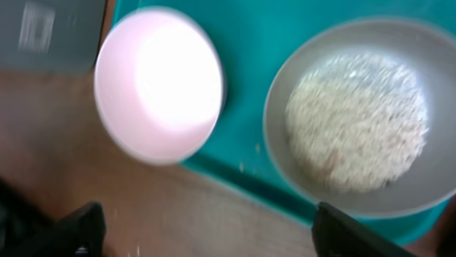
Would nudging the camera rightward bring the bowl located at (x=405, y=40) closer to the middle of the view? yes
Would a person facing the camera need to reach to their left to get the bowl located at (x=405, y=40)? yes
